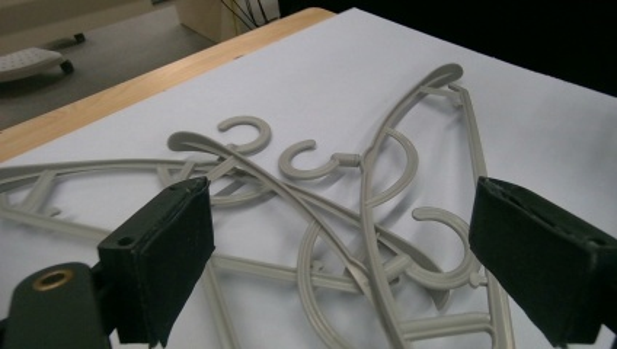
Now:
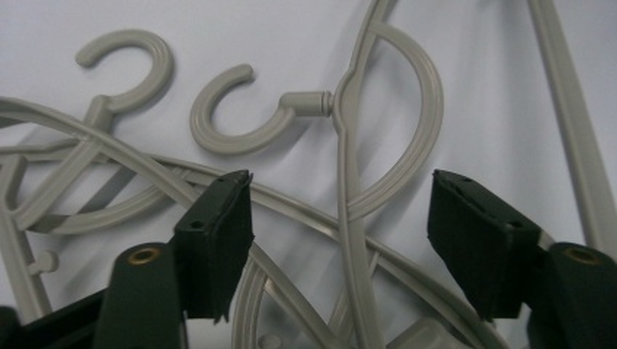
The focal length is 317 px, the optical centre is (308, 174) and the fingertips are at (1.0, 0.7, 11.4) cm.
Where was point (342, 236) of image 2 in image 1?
[362, 224]
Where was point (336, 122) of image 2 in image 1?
[362, 168]
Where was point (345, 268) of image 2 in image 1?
[364, 239]
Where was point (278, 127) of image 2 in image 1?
[329, 168]
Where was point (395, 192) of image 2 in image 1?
[391, 209]
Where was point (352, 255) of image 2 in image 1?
[368, 232]
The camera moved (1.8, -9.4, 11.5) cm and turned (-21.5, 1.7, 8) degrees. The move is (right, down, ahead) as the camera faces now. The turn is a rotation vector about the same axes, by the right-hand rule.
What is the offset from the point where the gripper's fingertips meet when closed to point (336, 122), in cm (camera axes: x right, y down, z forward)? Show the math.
Match in image 1: (362, 168)
Lens distortion: small
Without the rotation = (362, 168) rotated by (21.5, -1.7, -8) degrees = (346, 35)
Shift in y = 35 - 122 = -87 px
Pixels from centre = 35 - 174 = -139 px
Depth = (focal length × move down - pixels from centre × move ahead) / shift = (317 × (-9.4) - (-139) × 11.5) / (-87) = (-2979.8 - (-1598.5)) / (-87) = -1381.3 / (-87) = 15.9 cm
Right of the camera = (x - centre x) × depth / focal length = (336 - 308) × 15.9 / 317 = 1.4 cm
Down from the camera = (y - centre y) × depth / focal length = (122 - 174) × 15.9 / 317 = -2.6 cm
From the fingertips = (right, down, depth) - fingertips = (1.4, -2.6, 15.9) - (1.0, 0.7, 11.4) = (0.4, -3.3, 4.5) cm
Between the fingers? no
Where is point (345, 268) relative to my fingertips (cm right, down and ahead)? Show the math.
Match in image 1: (364, 239)
Lens distortion: small
Without the rotation = (364, 239) rotated by (21.5, -1.7, -8) degrees = (354, 111)
Shift in y = 111 - 268 = -157 px
Pixels from centre = 111 - 174 = -63 px
Depth = (focal length × move down - pixels from centre × move ahead) / shift = (317 × (-9.4) - (-63) × 11.5) / (-157) = (-2979.8 - (-724.5)) / (-157) = -2255.3 / (-157) = 14.4 cm
Right of the camera = (x - centre x) × depth / focal length = (345 - 308) × 14.4 / 317 = 1.7 cm
Down from the camera = (y - centre y) × depth / focal length = (268 - 174) × 14.4 / 317 = 4.3 cm
From the fingertips = (right, down, depth) - fingertips = (1.7, 4.3, 14.4) - (1.0, 0.7, 11.4) = (0.7, 3.6, 3.0) cm
Between the fingers? no
